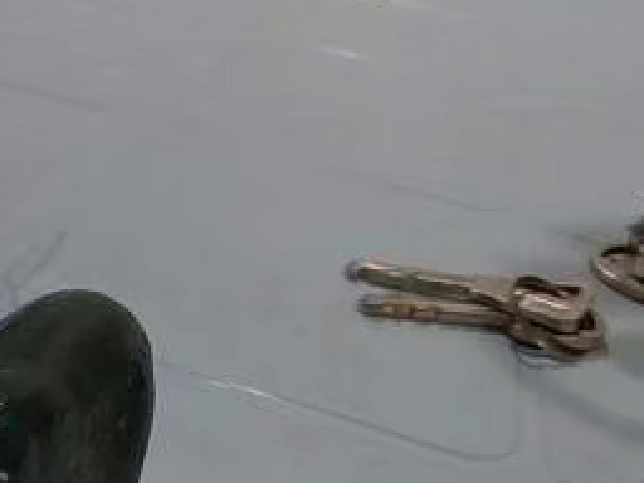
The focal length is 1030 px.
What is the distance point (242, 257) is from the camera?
23.2 centimetres

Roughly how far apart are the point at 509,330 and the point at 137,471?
12.9 centimetres

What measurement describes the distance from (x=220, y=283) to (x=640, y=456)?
93 mm

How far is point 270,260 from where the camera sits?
0.761 feet

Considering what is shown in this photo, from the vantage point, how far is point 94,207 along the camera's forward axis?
0.246 m

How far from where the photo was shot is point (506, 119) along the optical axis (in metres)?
0.342

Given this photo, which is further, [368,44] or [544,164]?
[368,44]

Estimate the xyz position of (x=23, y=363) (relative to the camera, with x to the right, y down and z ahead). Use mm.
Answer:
(-23, 10, 83)

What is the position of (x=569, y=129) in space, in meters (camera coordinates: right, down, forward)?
(0.084, -0.038, 0.342)

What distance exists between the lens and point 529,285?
22.6 centimetres

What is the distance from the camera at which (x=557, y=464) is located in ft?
0.588

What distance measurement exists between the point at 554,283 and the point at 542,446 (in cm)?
6.4

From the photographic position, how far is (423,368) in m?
0.199

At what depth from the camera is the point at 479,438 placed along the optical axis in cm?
18.2

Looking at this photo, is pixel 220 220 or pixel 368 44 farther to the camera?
pixel 368 44

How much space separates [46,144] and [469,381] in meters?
0.139

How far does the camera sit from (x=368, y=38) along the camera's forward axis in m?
0.413

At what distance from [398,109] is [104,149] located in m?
0.105

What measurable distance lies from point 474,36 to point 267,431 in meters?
0.298

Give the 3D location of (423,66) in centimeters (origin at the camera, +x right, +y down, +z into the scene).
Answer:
(3.9, -6.6, 38.6)
